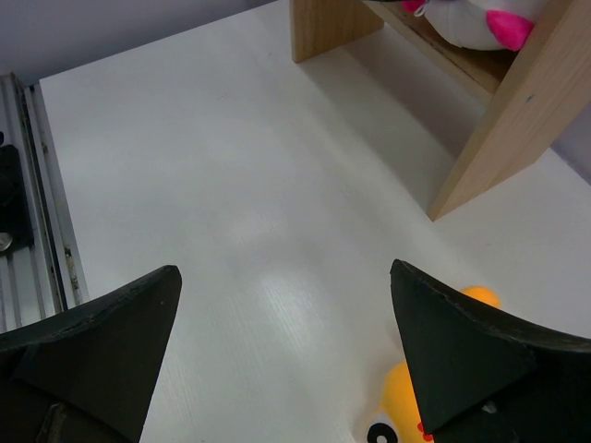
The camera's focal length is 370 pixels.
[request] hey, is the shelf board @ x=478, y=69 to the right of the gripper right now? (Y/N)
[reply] Y
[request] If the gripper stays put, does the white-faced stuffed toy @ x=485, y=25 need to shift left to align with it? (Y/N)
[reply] Y
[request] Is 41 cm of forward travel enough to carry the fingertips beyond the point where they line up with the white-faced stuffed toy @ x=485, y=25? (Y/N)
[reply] Y
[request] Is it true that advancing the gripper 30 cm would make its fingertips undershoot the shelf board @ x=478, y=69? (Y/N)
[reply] N
